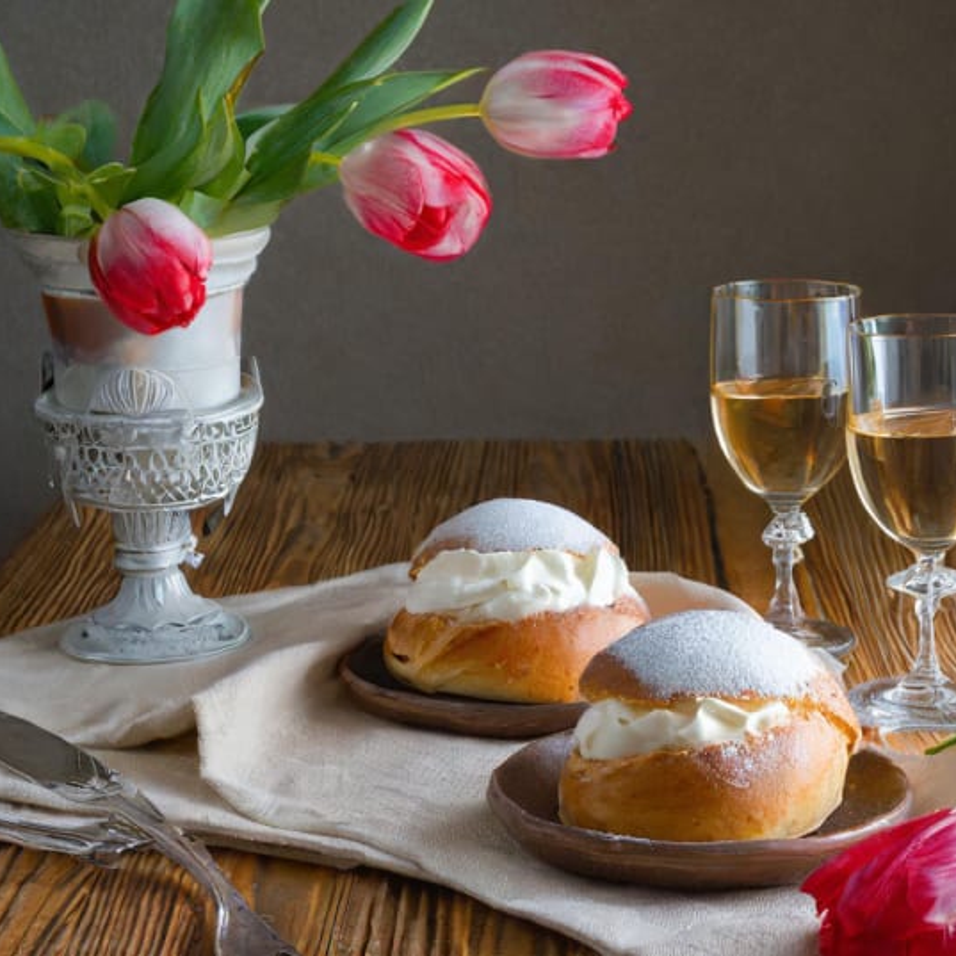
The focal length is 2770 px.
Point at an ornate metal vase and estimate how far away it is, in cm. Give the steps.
Position in the image: (146, 444)
Opposite edges: (82, 244), (161, 661)
Size in pixels = sqrt((161 - 82)^2 + (661 - 244)^2) = 424 px
Actual size: about 18.1 cm
Depth = focal length * actual size / size in pixels = 2770 * 18.1 / 424 = 118.2 cm
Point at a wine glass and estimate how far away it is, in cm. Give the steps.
Position in the image: (930, 479)
Opposite edges: (923, 729), (933, 315)
Size in pixels = sqrt((933 - 923)^2 + (729 - 315)^2) = 414 px
Actual size: about 15.9 cm
Depth = focal length * actual size / size in pixels = 2770 * 15.9 / 414 = 106.4 cm
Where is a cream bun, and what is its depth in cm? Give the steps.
Position in the image: (709, 732)
Opposite edges: (570, 753), (855, 718)
Size in pixels = sqrt((855 - 570)^2 + (753 - 718)^2) = 287 px
Actual size: about 9.7 cm
Depth = focal length * actual size / size in pixels = 2770 * 9.7 / 287 = 93.6 cm
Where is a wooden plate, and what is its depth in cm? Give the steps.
Position in the image: (677, 858)
Opposite edges: (499, 819), (898, 819)
Size in pixels = 898 - 499 = 399 px
Actual size: about 13.4 cm
Depth = focal length * actual size / size in pixels = 2770 * 13.4 / 399 = 93.0 cm
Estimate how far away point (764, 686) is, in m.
0.94
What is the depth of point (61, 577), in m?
1.35
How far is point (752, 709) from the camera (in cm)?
94.0
